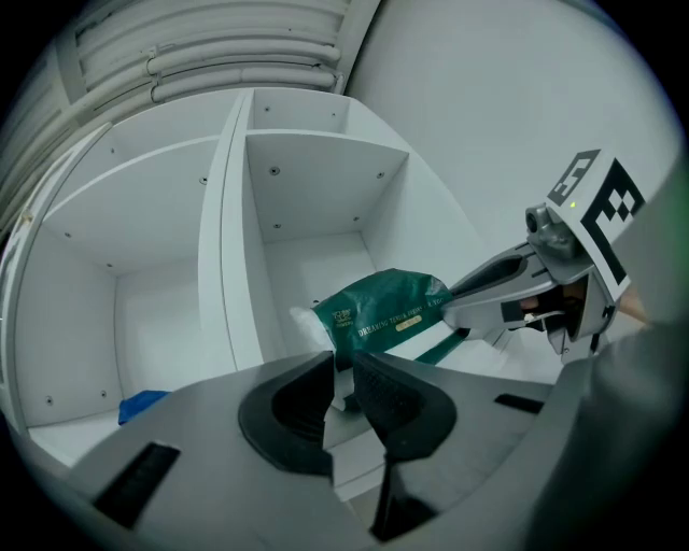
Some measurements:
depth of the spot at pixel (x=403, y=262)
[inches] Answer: Roughly 12.6 inches from the viewpoint.
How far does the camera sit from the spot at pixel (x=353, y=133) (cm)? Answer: It's roughly 35.6 centimeters from the lens.
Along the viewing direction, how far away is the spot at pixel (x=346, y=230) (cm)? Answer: The depth is 40.9 centimeters.
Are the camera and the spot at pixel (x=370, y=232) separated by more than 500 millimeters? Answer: no
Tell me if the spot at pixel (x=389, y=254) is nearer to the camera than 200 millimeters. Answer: no
